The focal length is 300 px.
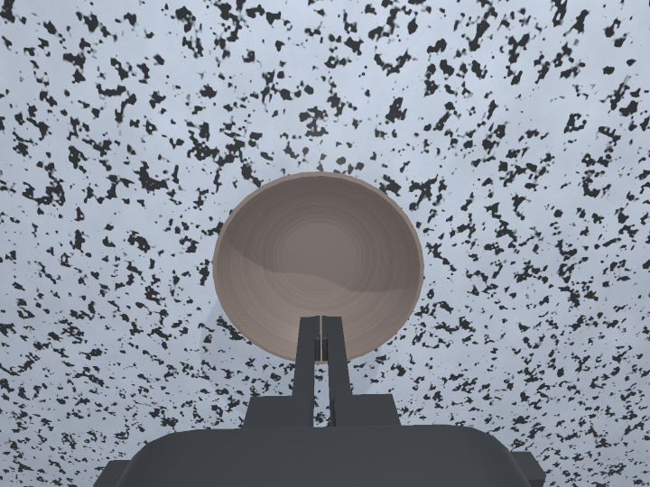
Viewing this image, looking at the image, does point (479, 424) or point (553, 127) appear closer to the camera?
point (553, 127)

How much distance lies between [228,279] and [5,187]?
0.657ft

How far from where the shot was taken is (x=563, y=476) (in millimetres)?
360

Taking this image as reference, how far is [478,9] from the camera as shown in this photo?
206mm

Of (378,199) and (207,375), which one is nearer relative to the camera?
(378,199)

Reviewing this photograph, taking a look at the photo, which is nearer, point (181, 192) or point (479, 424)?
point (181, 192)

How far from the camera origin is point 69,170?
240 millimetres

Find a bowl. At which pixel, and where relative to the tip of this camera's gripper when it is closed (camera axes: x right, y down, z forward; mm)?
(318, 262), offset (-4, -18, 136)

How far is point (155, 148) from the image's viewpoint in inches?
9.25

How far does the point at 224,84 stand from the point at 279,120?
0.047 meters

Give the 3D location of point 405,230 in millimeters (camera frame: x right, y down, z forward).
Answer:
(59, -10, 219)

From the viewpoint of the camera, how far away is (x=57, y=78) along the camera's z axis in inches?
8.62

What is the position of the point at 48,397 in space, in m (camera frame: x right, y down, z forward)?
(-0.294, 0.163, 0.316)

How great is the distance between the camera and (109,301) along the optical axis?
0.916 feet

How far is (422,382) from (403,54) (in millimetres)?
302

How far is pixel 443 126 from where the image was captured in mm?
231

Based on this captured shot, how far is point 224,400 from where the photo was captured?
12.56 inches

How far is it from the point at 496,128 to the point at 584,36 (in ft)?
0.260
